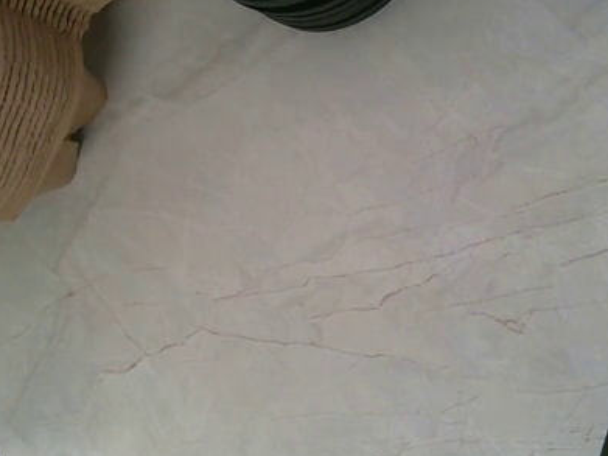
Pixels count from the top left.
pixel 305,450 behind pixel 569,206 (depth) = 0.039 m
camera depth of pixel 447,343 = 0.254 m
pixel 381,270 camera depth = 0.265 m
